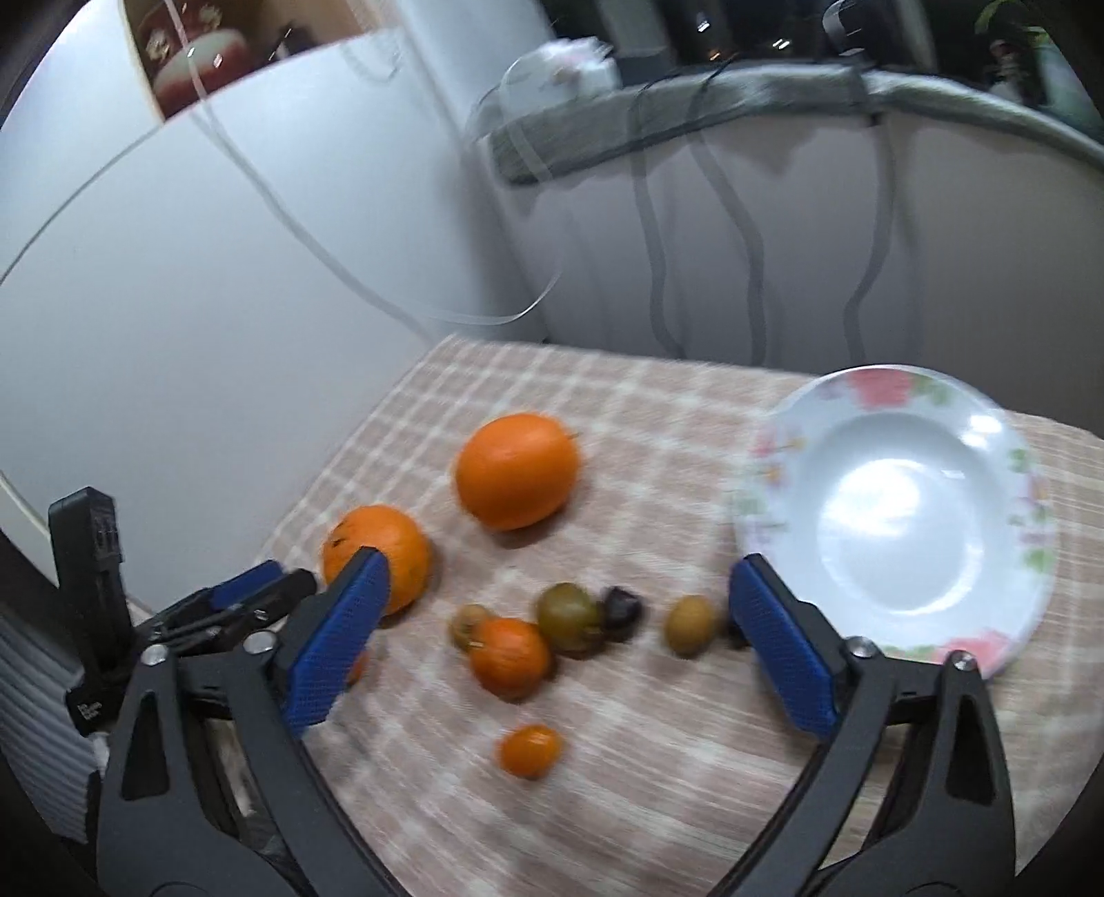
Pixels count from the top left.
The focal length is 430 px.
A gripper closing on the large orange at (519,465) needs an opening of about 7.1 cm.
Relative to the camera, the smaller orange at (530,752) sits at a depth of 14.3 cm.
